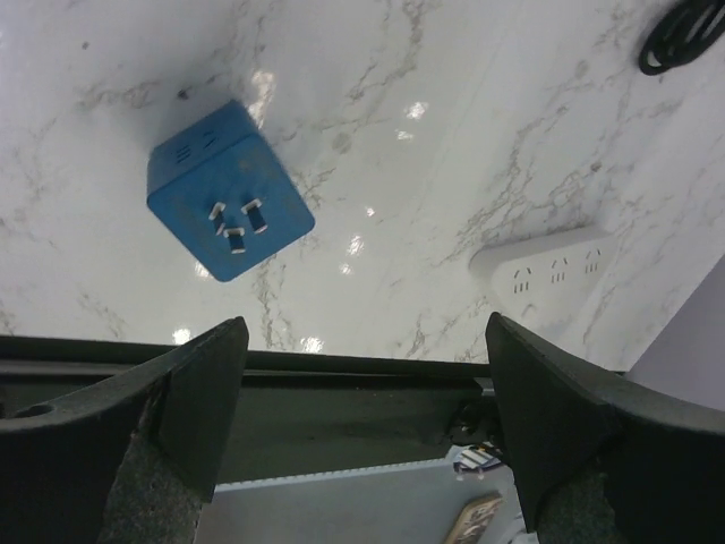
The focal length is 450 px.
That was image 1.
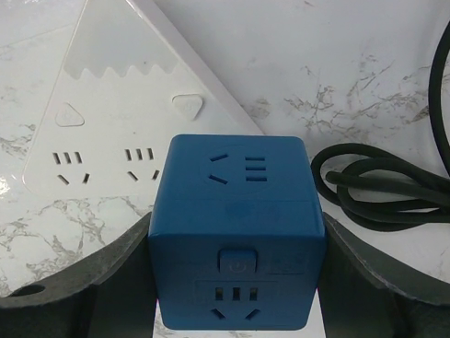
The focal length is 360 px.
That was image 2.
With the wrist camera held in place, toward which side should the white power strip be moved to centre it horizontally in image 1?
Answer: left
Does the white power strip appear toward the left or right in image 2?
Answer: left
